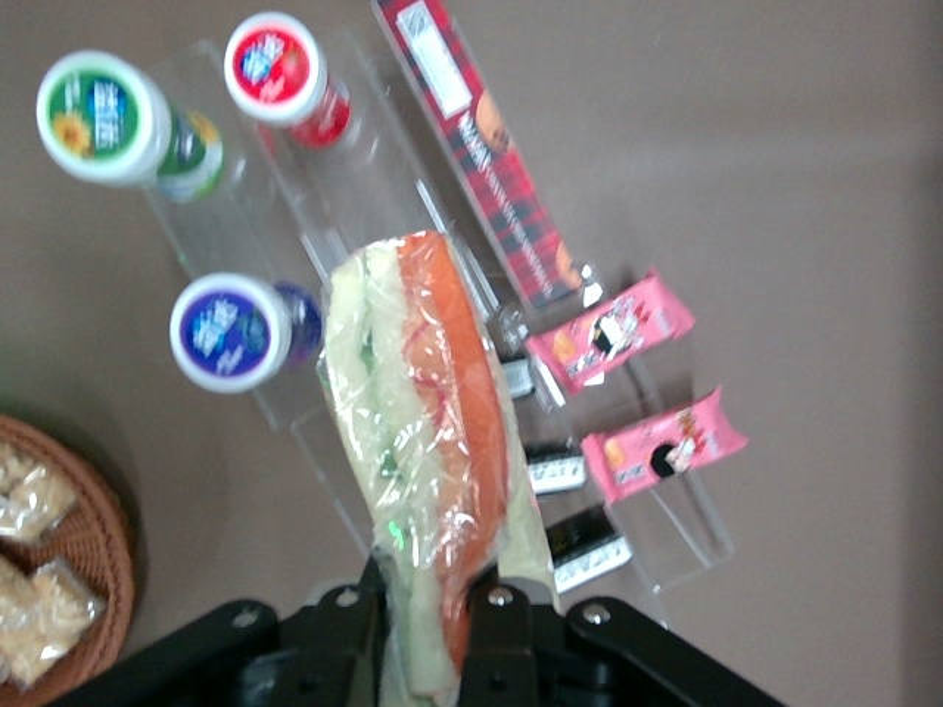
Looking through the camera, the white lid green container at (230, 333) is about 27 cm away.
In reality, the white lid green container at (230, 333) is 6 cm wide.
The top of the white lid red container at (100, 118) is 23 cm above the table.
